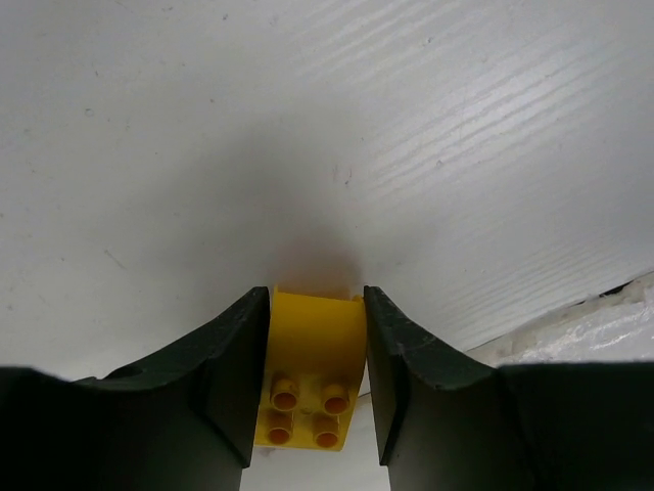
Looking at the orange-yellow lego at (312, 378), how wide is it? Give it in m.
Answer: My estimate is 0.031 m.
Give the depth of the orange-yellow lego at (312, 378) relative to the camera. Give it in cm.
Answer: 12.8 cm.
